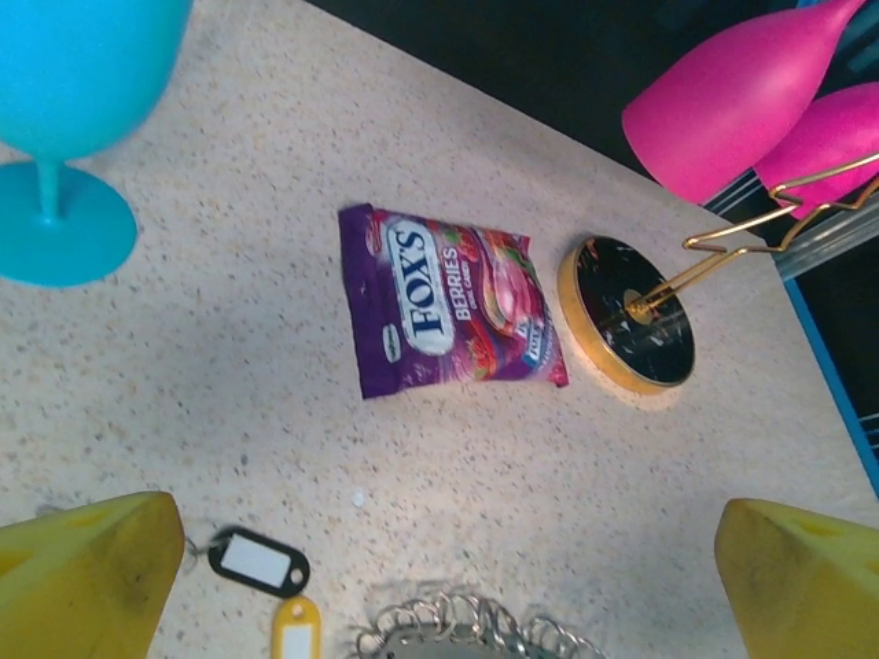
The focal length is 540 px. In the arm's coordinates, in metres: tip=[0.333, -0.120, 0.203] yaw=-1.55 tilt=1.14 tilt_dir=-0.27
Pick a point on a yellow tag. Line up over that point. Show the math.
Yellow tag: at (294, 632)
Going straight down, the gripper lands at: (212, 613)
Offset right in the image ≈ 0.038 m
Offset up in the image ≈ -0.005 m
Image right, in the arm's axes = (cos(yaw), sin(yaw)) = (cos(-1.55), sin(-1.55)) = (0.021, -1.000)
Image up, in the arm's axes = (-sin(yaw), cos(yaw)) = (1.000, 0.021)
Move = offset right × image right + offset up × image up = 0.038 × (0.021, -1.000) + (-0.005) × (1.000, 0.021) = (-0.004, -0.038) m
Target = tip + move = (0.333, -0.120) + (-0.004, -0.038) = (0.329, -0.158) m
Length of the move = √((-0.004)² + (-0.038)²) = 0.038 m
Lined up before moving (within 0.02 m)? 0.038 ≥ 0.02, so no
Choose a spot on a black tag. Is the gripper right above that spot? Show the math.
Black tag: at (258, 560)
Going straight down, the gripper lands at: (212, 613)
Offset right in the image ≈ 0.015 m
Offset up in the image ≈ 0.024 m
Image right, in the arm's axes = (cos(yaw), sin(yaw)) = (cos(-1.55), sin(-1.55)) = (0.021, -1.000)
Image up, in the arm's axes = (-sin(yaw), cos(yaw)) = (1.000, 0.021)
Move = offset right × image right + offset up × image up = 0.015 × (0.021, -1.000) + 0.024 × (1.000, 0.021) = (0.024, -0.014) m
Target = tip + move = (0.333, -0.120) + (0.024, -0.014) = (0.357, -0.134) m
Length of the move = √(0.024² + (-0.014)²) = 0.028 m
Lined up (within 0.02 m)? 0.028 ≥ 0.02, so no
